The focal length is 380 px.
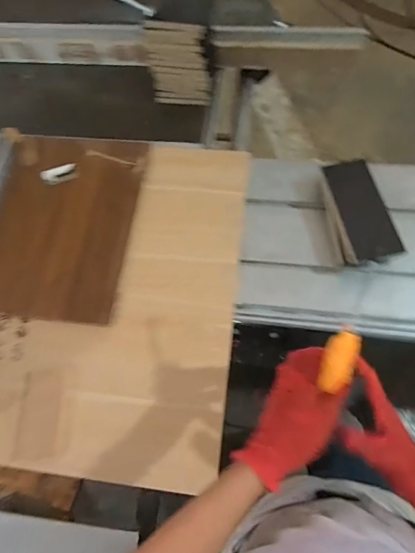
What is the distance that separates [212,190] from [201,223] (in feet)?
0.259

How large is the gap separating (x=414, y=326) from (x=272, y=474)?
45.4 centimetres

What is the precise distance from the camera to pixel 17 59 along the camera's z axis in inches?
38.68

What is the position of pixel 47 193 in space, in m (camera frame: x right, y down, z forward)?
(-0.350, -0.183, 0.818)

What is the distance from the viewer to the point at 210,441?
2.035 feet

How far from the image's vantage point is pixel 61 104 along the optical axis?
1.041 m

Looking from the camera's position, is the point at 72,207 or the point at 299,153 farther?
the point at 299,153

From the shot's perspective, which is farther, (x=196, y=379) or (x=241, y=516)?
(x=196, y=379)

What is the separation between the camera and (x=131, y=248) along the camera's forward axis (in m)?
0.761

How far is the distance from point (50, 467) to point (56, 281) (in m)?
0.328

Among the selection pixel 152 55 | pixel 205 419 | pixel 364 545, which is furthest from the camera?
pixel 152 55

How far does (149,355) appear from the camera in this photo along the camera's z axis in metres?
0.691

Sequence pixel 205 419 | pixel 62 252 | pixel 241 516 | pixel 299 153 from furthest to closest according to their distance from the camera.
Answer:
pixel 299 153 > pixel 62 252 > pixel 205 419 > pixel 241 516

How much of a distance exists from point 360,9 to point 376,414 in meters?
2.526

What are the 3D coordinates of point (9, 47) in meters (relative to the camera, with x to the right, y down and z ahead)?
(-0.526, -0.606, 0.982)

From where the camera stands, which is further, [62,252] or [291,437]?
[62,252]

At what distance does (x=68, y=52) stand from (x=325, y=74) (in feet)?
4.680

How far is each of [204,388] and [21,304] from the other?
0.388 metres

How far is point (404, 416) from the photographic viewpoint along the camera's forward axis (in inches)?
52.78

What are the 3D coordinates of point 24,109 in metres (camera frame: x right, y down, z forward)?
(-0.504, -0.459, 1.022)

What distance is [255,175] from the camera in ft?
2.630

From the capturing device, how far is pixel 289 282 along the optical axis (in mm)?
749

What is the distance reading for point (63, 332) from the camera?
2.329 ft
